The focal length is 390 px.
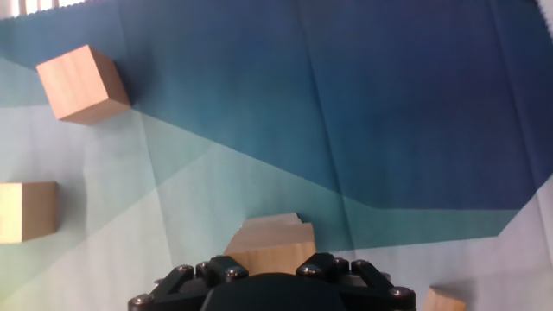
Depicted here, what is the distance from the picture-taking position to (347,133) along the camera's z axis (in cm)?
45.2

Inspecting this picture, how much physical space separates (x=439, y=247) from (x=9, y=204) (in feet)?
1.509

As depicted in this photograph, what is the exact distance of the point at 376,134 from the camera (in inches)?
17.76

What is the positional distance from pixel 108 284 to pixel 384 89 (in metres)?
0.388

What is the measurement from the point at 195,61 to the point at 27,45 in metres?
0.201

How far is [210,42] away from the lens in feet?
1.508

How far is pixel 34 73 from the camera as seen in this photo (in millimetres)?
461

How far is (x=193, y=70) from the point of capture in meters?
0.458

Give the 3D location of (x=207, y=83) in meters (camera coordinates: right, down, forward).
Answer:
(-0.084, -0.080, 0.457)

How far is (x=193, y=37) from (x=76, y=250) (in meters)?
0.280

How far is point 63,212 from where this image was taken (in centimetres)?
45.2

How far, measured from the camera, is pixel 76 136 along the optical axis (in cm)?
45.6

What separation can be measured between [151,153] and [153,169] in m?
0.019

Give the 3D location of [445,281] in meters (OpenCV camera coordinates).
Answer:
(0.187, 0.146, 0.442)

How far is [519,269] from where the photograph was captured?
44.1cm

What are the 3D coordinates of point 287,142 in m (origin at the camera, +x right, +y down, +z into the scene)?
(0.010, -0.010, 0.452)

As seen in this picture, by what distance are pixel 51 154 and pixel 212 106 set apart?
0.195 meters

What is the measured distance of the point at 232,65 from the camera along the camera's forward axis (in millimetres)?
458
